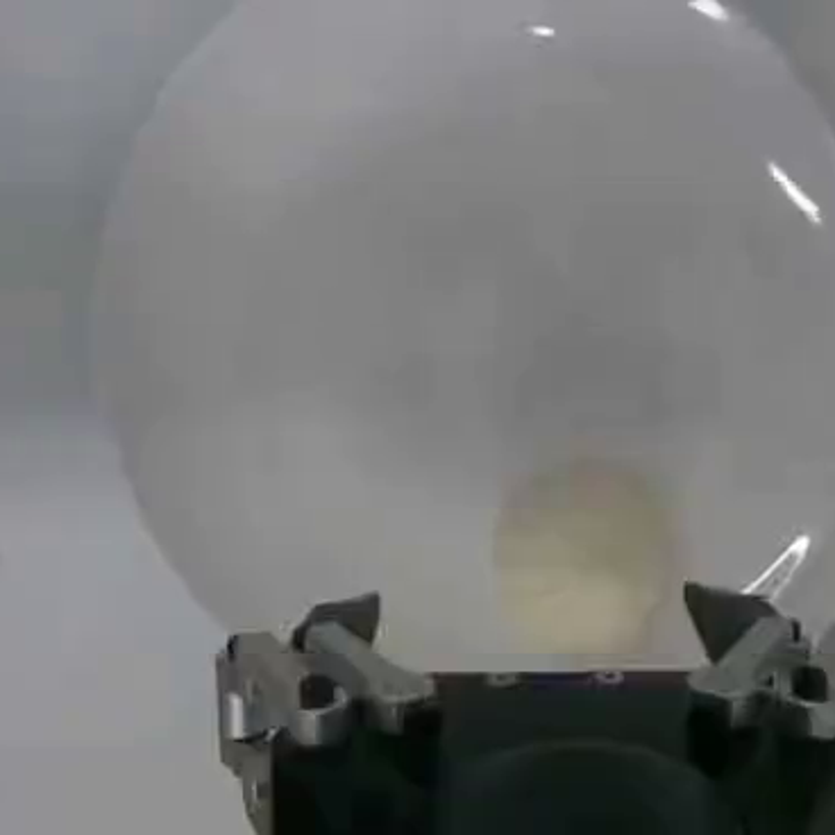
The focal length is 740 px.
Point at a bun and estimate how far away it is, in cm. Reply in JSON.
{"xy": [584, 557], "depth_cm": 32.2}
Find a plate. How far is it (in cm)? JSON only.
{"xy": [339, 341], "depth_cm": 29.1}
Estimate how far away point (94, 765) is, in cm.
29.6
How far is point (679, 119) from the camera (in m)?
0.299
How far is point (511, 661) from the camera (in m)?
0.321
